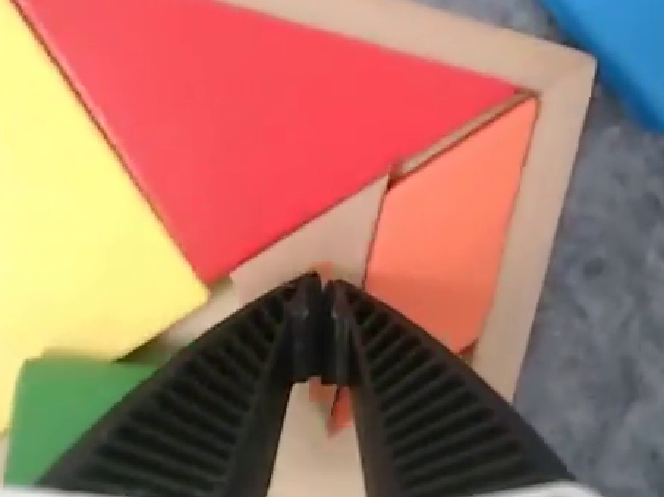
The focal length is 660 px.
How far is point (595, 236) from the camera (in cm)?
14.2
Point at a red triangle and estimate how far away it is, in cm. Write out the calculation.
Pixel: (241, 132)
Opposite edges: (183, 251), (251, 11)
Apparent size = sqrt((251 - 183)^2 + (251 - 11)^2) = 249 px
True size: about 4.5 cm
Distance from the camera = focal length * true size / apparent size = 660 * 4.5 / 249 = 11.9 cm
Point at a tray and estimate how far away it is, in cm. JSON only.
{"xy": [531, 230], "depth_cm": 13.2}
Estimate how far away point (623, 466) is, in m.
0.149
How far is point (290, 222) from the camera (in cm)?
12.5
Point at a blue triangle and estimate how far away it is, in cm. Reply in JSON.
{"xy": [613, 6], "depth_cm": 13.0}
